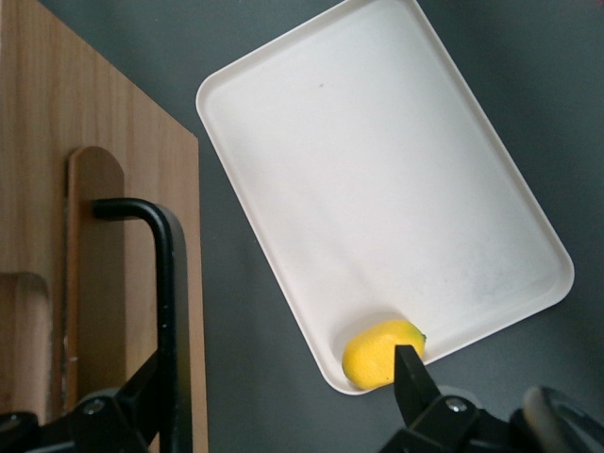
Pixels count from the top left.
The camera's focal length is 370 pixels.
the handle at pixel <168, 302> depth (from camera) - 13 centimetres
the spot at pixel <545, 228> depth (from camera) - 36 centimetres
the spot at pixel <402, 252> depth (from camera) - 38 centimetres
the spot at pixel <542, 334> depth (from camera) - 36 centimetres
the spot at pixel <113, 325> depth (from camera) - 15 centimetres
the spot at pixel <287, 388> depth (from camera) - 38 centimetres
